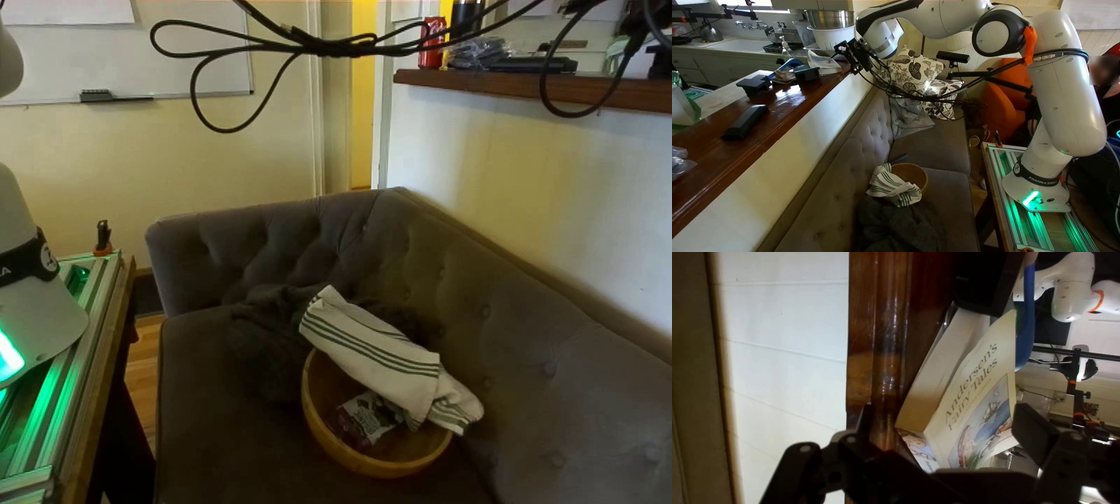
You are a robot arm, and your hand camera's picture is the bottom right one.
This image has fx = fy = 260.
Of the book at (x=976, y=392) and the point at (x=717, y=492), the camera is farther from the point at (x=717, y=492).
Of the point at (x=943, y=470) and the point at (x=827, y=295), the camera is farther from the point at (x=827, y=295).
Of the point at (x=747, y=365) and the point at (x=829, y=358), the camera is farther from the point at (x=747, y=365).
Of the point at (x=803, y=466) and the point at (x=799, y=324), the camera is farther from the point at (x=799, y=324).
